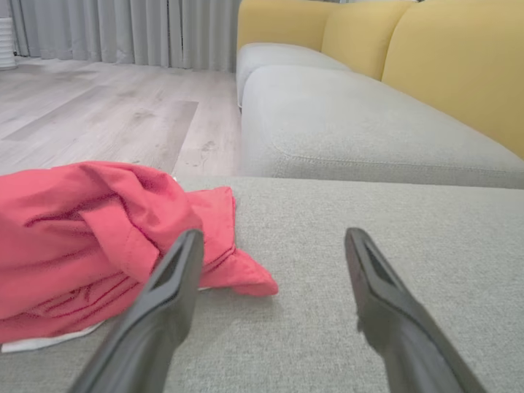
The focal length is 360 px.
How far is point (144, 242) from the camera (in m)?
0.182
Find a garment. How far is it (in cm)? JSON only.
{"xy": [74, 247], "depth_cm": 18.2}
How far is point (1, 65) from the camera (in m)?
2.590
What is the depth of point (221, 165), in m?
1.400
